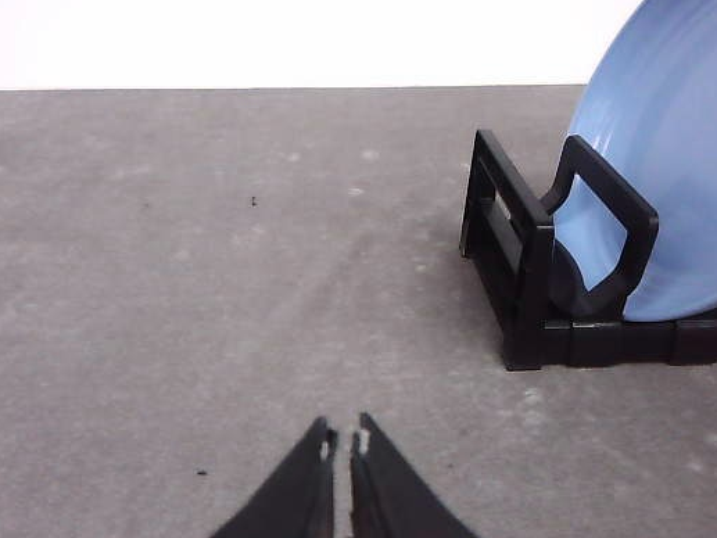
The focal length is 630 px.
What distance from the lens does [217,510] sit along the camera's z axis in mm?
236

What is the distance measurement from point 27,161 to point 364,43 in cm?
35.8

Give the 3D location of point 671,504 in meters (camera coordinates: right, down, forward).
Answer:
(0.121, 0.091, 0.245)

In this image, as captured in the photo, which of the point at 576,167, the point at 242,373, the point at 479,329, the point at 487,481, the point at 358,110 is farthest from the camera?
the point at 358,110

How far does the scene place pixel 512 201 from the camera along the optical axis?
1.003 ft

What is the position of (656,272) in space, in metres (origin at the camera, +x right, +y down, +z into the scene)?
(0.150, 0.002, 0.322)

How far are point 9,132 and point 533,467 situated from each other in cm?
54.2

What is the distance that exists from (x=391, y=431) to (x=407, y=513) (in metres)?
0.190

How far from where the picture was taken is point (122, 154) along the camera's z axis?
1.751 ft

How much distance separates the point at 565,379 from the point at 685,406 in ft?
0.172

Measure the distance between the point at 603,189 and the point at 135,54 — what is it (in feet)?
1.742

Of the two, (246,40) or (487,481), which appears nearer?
(487,481)

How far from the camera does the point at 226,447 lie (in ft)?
0.863

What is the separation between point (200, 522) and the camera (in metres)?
0.232

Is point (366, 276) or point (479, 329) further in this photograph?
point (366, 276)

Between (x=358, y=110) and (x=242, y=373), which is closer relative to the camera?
(x=242, y=373)

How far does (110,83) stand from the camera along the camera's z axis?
2.237 ft

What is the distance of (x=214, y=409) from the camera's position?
0.922 ft

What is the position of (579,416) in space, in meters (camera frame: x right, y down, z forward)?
(0.098, 0.066, 0.283)

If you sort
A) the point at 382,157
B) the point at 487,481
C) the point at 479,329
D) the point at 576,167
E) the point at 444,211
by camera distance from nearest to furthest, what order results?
1. the point at 487,481
2. the point at 479,329
3. the point at 576,167
4. the point at 444,211
5. the point at 382,157

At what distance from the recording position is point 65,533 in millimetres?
227

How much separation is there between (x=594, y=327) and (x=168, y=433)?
0.202 meters

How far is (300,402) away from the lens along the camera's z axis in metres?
0.286
